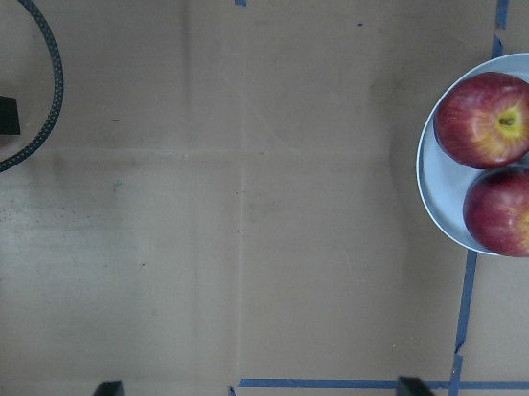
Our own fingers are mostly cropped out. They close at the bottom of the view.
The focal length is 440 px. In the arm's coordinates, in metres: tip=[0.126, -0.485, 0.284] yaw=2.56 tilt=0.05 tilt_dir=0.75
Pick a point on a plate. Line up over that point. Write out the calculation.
Plate: pixel (445, 181)
Where the gripper would land: (240, 248)
Offset right in the image ~ 0.194 m
Offset up in the image ~ 0.064 m
Image right, in the arm's axes = (cos(yaw), sin(yaw)) = (cos(2.56), sin(2.56)) = (-0.836, 0.549)
Image up, in the arm's axes = (-sin(yaw), cos(yaw)) = (-0.549, -0.836)
Move = offset right * image right + offset up * image up = 0.194 * (-0.836, 0.549) + 0.064 * (-0.549, -0.836) = (-0.197, 0.053) m
Goal = tip + move = (0.126, -0.485) + (-0.197, 0.053) = (-0.071, -0.432) m
Length of the move = sqrt((-0.197)**2 + 0.053**2) = 0.204 m
Lined up to begin with (within 0.02 m)? 0.204 >= 0.02, so no
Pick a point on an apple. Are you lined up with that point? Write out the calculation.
Apple: pixel (481, 120)
Where the gripper would land: (240, 248)
Offset right in the image ~ 0.189 m
Offset up in the image ~ 0.115 m
Image right, in the arm's axes = (cos(yaw), sin(yaw)) = (cos(2.56), sin(2.56)) = (-0.836, 0.549)
Image up, in the arm's axes = (-sin(yaw), cos(yaw)) = (-0.549, -0.836)
Move = offset right * image right + offset up * image up = 0.189 * (-0.836, 0.549) + 0.115 * (-0.549, -0.836) = (-0.221, 0.008) m
Goal = tip + move = (0.126, -0.485) + (-0.221, 0.008) = (-0.095, -0.477) m
Length of the move = sqrt((-0.221)**2 + 0.008**2) = 0.221 m
Lined up (within 0.02 m)? 0.221 >= 0.02, so no
